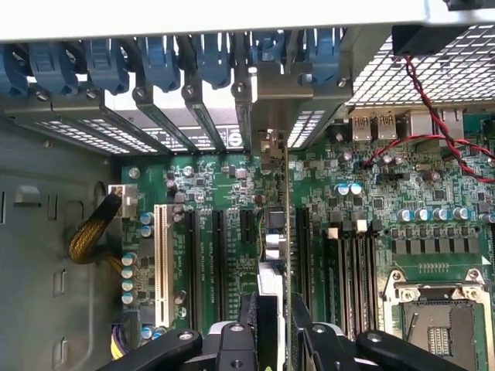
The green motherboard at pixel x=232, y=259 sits 22.8 cm from the camera.
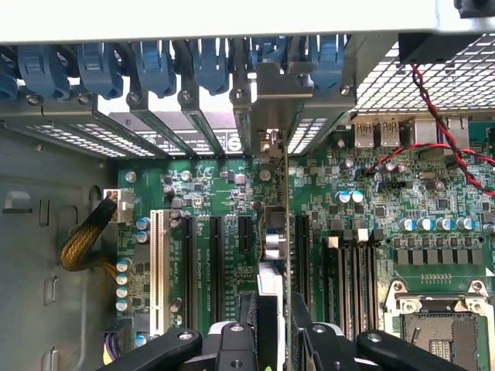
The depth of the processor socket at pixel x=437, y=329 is 21.2 cm.
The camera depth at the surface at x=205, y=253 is 22.3 cm.
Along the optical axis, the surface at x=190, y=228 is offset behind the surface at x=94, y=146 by 3.9 cm.
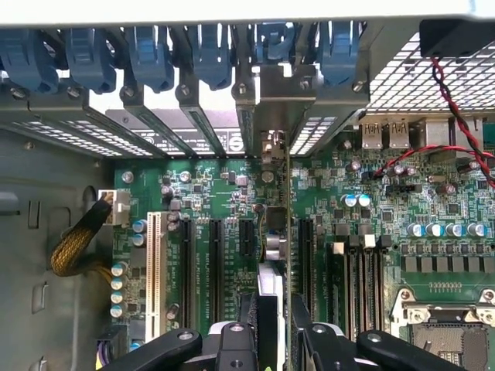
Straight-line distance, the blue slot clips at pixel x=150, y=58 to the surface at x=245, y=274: 15.7 cm.
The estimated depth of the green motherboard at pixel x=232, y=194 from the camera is 21.7 cm.
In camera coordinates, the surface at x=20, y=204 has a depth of 14.2 cm.
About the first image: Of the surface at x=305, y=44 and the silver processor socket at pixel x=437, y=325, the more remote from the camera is the silver processor socket at pixel x=437, y=325.
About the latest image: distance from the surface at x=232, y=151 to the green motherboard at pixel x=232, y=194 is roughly 3.1 cm
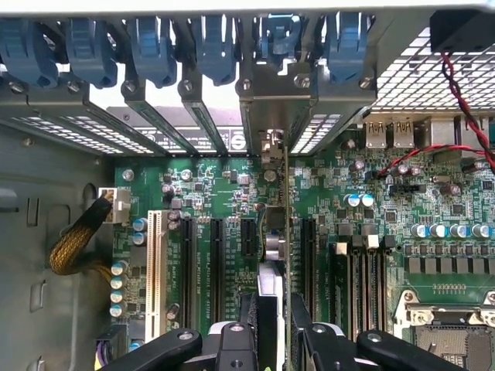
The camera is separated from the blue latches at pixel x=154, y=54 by 9.2 cm.
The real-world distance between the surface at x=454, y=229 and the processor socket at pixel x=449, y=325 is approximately 6.3 cm.
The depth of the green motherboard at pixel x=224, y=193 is 21.4 cm.
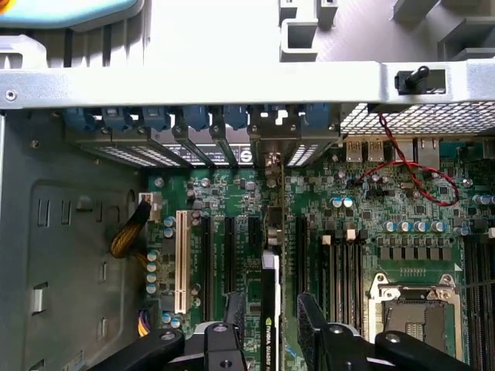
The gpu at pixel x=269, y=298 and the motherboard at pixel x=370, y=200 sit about 13.8 cm from each other.
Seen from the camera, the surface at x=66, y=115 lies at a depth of 15.2 cm.
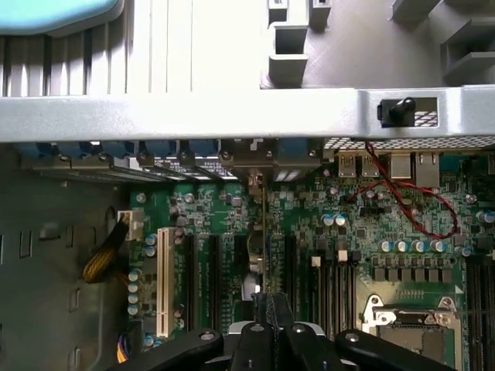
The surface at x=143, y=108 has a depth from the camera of 10.6 cm.
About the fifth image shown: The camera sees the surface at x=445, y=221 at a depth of 26.1 cm.
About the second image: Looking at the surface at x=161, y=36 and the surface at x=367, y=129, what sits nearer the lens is the surface at x=161, y=36.
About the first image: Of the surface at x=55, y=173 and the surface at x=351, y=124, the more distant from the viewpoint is the surface at x=351, y=124.
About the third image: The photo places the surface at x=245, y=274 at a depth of 21.2 cm.
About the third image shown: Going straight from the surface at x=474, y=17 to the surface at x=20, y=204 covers 18.0 cm.
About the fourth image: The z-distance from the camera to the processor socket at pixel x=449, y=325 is 20.0 cm.
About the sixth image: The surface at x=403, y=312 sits 23.5 cm from the camera.
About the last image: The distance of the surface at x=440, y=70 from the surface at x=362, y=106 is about 22.1 cm.
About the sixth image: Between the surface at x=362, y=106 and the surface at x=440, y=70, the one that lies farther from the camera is the surface at x=440, y=70.
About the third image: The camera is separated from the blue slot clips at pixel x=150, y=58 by 9.4 cm.
